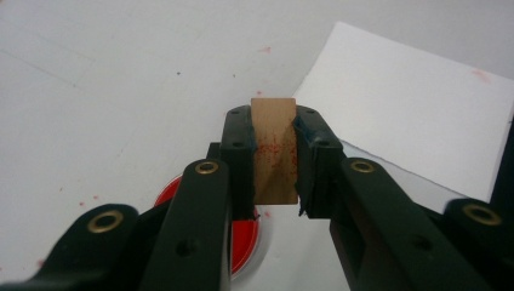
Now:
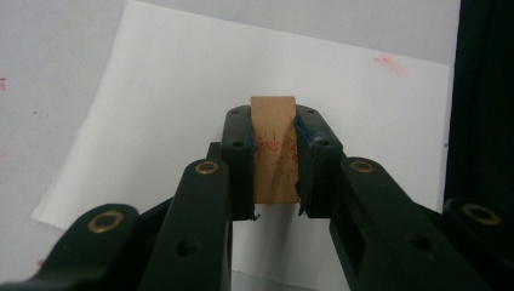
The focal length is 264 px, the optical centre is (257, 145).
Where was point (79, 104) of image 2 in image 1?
[305, 65]
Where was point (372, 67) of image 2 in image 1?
[469, 75]
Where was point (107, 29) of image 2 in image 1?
[323, 33]
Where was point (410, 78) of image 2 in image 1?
[492, 84]
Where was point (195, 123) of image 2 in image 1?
[365, 85]
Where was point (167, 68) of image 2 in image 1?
[353, 56]
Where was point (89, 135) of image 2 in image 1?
[309, 80]
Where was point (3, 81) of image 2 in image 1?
[269, 48]
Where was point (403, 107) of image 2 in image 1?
[485, 98]
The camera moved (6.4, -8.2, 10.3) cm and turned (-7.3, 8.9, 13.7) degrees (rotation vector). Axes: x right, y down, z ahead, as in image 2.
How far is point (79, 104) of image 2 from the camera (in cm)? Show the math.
Same point in image 1: (305, 65)
Lens distortion: small
With the camera's turn undone = (305, 65) rotated by (7.3, -8.9, -13.7) degrees = (240, 23)
Parallax in x = 240 - 79 = 161 px
Pixels from centre = 240 - 257 = -17 px
Depth = (focal length * move right - pixels from centre * move ahead) / parallax = (264 * 6.4 - (-17) * 10.3) / 161 = (1689.6 - (-175.1)) / 161 = 1864.7 / 161 = 11.6 cm
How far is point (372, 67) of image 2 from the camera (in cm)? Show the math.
Same point in image 1: (469, 75)
Lens distortion: small
With the camera's turn undone = (469, 75) rotated by (7.3, -8.9, -13.7) degrees = (393, 5)
Parallax in y = 5 - 67 = -62 px
Pixels from centre = 5 - 145 = -140 px
Depth = (focal length * move down - pixels from centre * move ahead) / parallax = (264 * (-8.2) - (-140) * 10.3) / (-62) = (-2164.8 - (-1442)) / (-62) = -722.8 / (-62) = 11.7 cm
